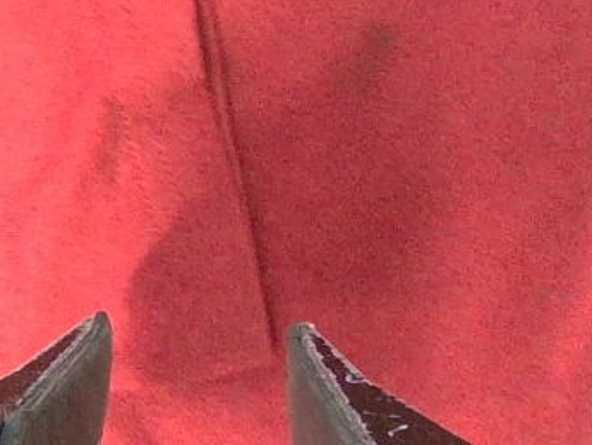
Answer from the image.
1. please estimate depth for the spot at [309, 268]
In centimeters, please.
15.7 centimeters
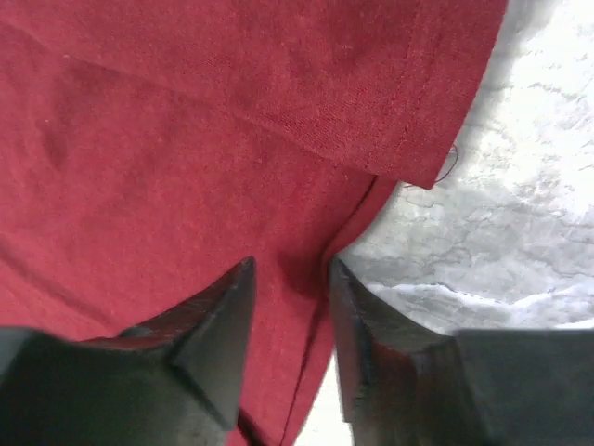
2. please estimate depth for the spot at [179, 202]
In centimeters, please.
16.6 centimeters
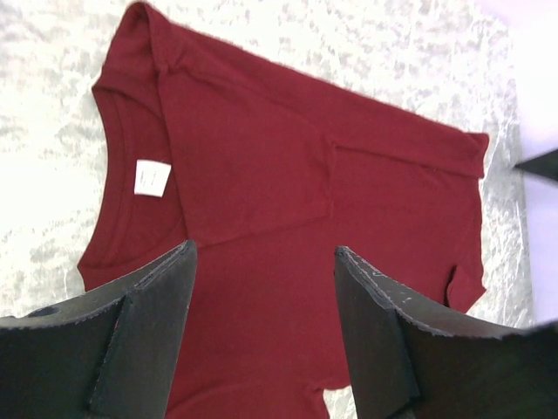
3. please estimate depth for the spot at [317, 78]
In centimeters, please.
43.4 centimeters
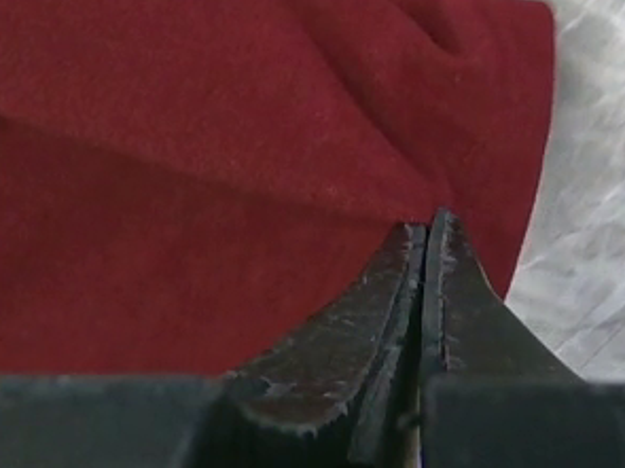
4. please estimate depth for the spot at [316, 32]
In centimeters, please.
19.2 centimeters
